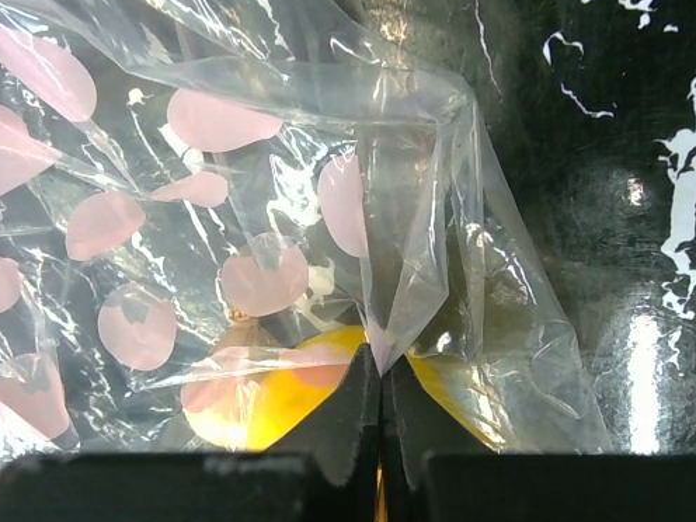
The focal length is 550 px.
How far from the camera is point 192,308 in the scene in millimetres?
192

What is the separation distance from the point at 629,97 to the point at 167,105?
12.2 centimetres

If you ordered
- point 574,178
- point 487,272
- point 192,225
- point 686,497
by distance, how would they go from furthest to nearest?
1. point 192,225
2. point 487,272
3. point 574,178
4. point 686,497

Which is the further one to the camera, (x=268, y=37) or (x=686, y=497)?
(x=268, y=37)

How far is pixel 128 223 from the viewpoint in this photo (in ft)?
0.603

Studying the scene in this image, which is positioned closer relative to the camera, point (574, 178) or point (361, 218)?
point (574, 178)

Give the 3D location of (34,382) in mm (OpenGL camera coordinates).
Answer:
(-122, -47, -219)

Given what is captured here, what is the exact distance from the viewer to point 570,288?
154mm

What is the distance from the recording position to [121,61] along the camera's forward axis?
159 millimetres

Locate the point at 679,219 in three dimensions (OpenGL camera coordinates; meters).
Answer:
(0.081, 0.010, -0.129)

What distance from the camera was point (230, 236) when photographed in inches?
6.94

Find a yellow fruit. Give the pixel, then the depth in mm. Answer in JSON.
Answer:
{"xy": [284, 399], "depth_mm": 158}

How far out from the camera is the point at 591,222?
0.139 meters

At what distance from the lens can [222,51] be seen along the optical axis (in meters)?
0.149

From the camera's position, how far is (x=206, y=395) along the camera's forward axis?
0.625 ft

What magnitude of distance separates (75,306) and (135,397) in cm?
4.1

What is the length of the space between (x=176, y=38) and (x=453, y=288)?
0.338ft

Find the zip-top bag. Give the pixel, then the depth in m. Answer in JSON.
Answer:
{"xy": [396, 225], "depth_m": 0.157}
